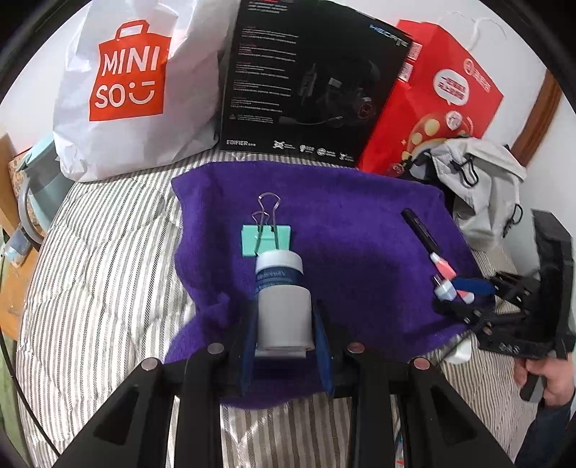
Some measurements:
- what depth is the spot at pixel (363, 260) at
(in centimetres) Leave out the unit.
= 21.5
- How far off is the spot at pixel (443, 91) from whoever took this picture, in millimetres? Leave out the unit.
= 182
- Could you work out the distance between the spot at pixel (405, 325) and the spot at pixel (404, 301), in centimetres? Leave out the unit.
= 2.6
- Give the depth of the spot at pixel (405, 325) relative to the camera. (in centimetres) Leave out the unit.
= 18.1
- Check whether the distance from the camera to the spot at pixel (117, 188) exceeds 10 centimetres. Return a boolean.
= true
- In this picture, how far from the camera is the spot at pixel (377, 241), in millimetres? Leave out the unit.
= 234
